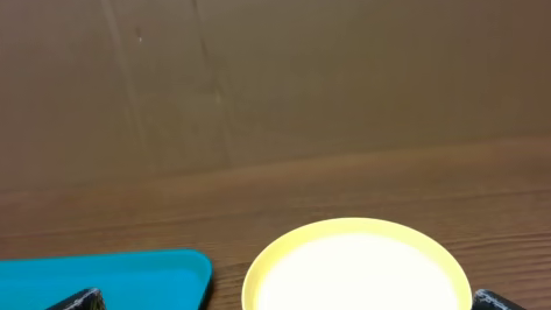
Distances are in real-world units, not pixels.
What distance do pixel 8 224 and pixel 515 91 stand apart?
2.671ft

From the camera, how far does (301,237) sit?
380mm

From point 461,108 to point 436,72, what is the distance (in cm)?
7.3

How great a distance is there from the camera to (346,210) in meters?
0.467

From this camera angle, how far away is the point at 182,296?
1.211 ft

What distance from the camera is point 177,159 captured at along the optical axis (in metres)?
0.665

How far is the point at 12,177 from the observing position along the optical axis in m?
0.715

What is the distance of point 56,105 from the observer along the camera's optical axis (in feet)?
2.127

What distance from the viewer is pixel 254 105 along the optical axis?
24.17 inches

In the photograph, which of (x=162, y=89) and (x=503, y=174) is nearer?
(x=503, y=174)

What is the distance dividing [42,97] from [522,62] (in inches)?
29.96

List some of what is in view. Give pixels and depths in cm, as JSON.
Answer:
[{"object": "cardboard wall", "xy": [289, 56], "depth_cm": 57.9}]

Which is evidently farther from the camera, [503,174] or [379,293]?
[503,174]

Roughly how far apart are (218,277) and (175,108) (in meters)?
0.332

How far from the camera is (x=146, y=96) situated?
2.053ft

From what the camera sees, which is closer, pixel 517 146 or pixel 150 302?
pixel 150 302

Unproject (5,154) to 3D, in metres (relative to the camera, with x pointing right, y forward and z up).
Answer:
(-0.492, 0.696, 0.001)

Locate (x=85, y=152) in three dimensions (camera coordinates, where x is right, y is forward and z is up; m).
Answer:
(-0.337, 0.677, 0.005)
